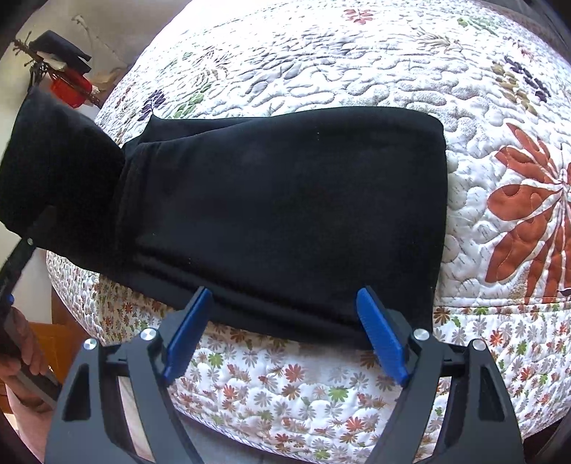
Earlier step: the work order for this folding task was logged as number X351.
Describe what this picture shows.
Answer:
A dark garment lies partly folded on a quilted cover with a flower pattern, with gripper fingers at the bottom of the view and more gripper parts at the left.
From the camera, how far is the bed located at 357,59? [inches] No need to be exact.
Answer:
Maybe 7 inches.
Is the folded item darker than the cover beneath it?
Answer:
Yes, it is.
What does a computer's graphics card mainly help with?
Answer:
Producing images on the screen.
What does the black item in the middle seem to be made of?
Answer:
It seems to be made of soft fabric.
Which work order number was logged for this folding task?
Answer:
The work order number was X351.
